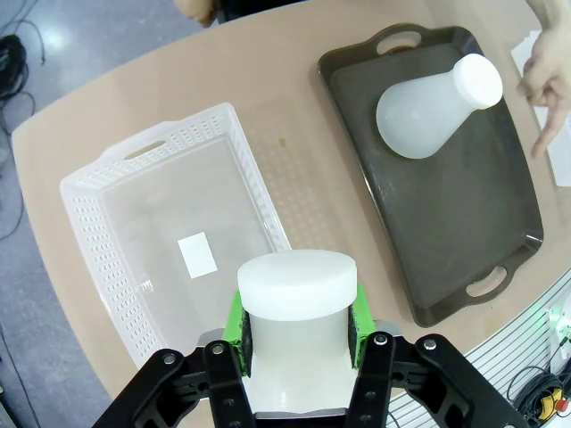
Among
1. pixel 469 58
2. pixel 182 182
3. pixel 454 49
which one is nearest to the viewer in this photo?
pixel 469 58

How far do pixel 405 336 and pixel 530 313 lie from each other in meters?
0.481

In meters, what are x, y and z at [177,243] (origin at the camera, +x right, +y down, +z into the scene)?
(-0.128, 0.031, 0.373)

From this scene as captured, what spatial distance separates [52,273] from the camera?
35.1 cm

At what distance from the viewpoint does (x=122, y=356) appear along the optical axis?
367mm

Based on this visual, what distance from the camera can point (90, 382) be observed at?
1105 mm

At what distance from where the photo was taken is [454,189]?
0.416 meters

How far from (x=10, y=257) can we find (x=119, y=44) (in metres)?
1.017

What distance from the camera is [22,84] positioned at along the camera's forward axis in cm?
98.5

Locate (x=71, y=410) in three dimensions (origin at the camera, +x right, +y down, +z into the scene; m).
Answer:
(-1.010, 0.915, 1.102)

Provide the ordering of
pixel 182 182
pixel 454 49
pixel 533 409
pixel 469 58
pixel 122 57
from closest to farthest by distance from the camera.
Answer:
pixel 469 58 → pixel 182 182 → pixel 454 49 → pixel 533 409 → pixel 122 57

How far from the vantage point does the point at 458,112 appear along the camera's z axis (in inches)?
10.58

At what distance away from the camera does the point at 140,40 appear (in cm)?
104.7

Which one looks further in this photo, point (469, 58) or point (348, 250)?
point (348, 250)

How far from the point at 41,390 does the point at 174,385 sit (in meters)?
1.695

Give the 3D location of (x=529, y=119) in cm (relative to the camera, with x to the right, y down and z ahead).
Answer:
(43.2, -17.3, 43.7)

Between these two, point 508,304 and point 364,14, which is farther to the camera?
point 508,304

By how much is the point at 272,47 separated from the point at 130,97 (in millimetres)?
194

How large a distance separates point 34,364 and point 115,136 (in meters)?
1.428

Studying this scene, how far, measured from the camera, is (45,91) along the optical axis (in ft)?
3.288

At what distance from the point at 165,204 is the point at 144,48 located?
1.014 metres

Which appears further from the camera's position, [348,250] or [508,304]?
[508,304]

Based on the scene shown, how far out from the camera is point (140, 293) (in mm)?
367
